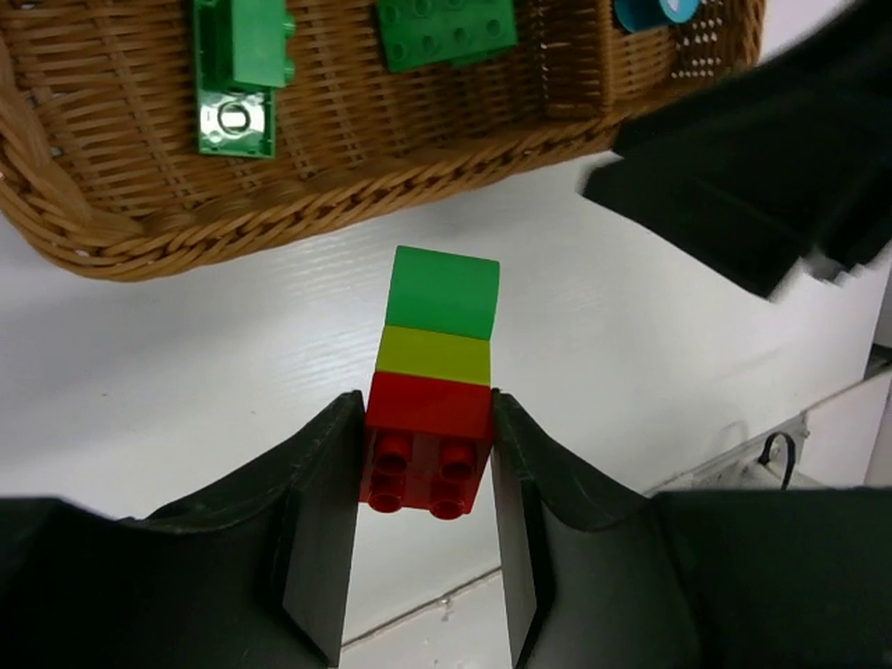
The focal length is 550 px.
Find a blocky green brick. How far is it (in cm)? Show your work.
Position in the image: (423, 31)
Edges: (381, 37), (514, 22)
Size in the image = √((514 − 381)² + (37 − 22)²) = 134 px
True size ≈ 6.7 cm
Distance = focal length × true size ÷ size in the image = 550 × 6.7 ÷ 134 = 27.5 cm
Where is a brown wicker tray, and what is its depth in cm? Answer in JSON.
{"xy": [109, 191], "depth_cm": 23.0}
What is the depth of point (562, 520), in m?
0.06
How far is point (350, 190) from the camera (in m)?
0.23
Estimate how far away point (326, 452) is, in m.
0.10
